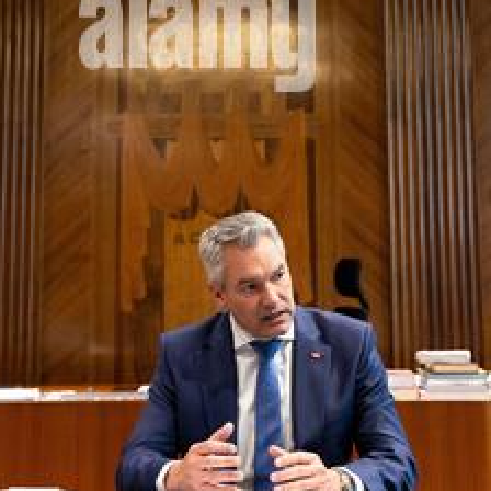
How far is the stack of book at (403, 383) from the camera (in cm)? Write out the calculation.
Edges: (402, 369), (402, 401)
True span: about 13.0 cm
Apparent span = 401 - 369 = 32 px
Focal length: about 1260 px
Distance = focal length * true span / apparent span = 1260 * 13.0 / 32 = 511.9 cm
